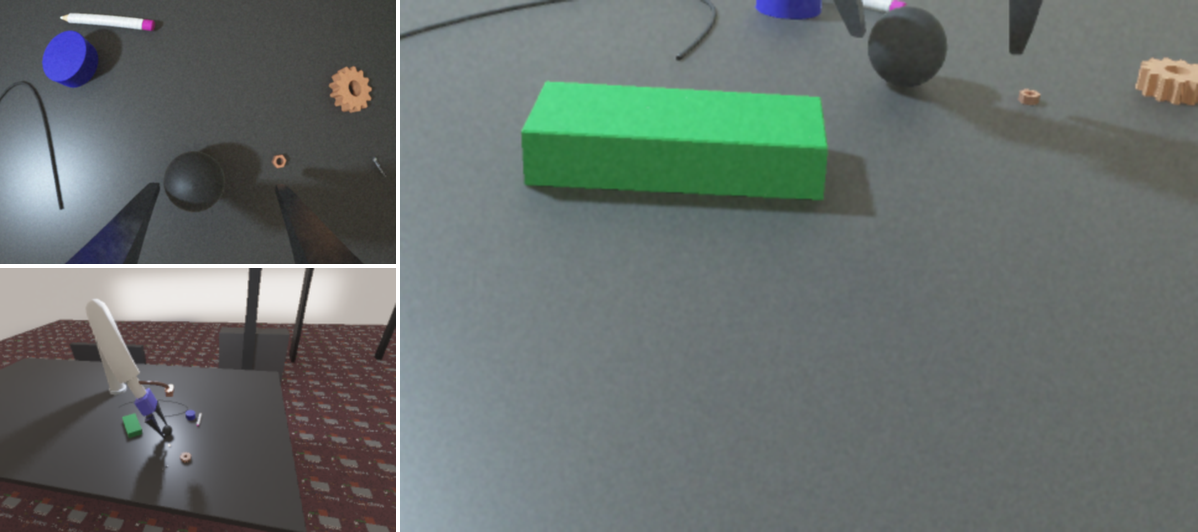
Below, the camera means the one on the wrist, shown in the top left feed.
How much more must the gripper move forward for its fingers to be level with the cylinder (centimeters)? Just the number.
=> 3
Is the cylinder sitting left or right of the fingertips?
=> left
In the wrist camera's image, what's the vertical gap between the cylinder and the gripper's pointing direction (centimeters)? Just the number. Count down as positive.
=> -9
